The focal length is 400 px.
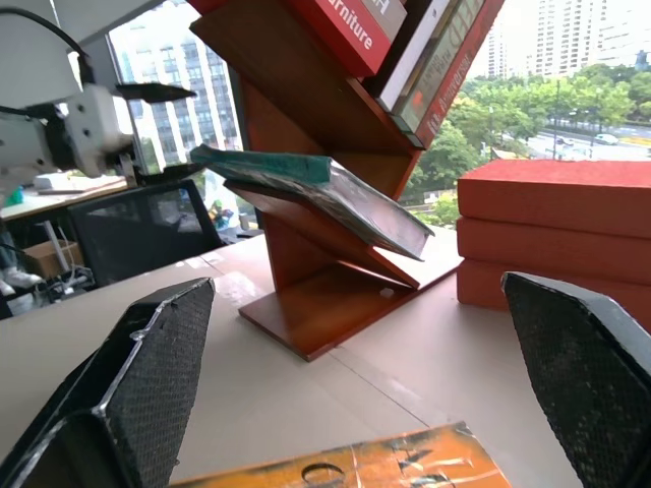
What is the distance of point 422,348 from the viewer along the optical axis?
423 mm

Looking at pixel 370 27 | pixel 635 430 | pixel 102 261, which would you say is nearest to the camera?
pixel 635 430

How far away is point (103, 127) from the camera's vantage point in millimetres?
318

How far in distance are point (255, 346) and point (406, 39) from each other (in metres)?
0.352

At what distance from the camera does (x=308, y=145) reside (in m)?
0.485

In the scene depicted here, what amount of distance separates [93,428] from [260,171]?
0.285 m

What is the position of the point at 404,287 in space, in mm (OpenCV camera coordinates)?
(114, 59, 545)

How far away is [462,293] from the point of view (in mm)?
491

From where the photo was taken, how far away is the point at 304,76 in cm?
34.3

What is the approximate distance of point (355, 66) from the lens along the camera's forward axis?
30.1cm

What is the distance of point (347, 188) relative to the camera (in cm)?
28.5

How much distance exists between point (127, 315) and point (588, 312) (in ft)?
0.271

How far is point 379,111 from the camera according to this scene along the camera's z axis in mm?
333

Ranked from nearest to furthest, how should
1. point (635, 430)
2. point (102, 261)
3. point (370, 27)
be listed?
1. point (635, 430)
2. point (370, 27)
3. point (102, 261)

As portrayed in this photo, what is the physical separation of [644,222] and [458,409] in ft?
0.768

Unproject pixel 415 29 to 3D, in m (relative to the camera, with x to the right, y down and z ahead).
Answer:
(0.074, -0.167, 0.311)

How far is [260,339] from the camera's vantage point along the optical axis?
1.580 ft

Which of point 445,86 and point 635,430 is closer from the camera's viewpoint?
point 635,430

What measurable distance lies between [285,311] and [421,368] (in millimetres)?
197

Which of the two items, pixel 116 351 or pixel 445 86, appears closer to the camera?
pixel 116 351

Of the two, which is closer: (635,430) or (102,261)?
(635,430)

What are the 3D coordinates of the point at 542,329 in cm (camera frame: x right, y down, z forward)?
(4.7, 1.8, 8.4)

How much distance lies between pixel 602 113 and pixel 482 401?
599 mm
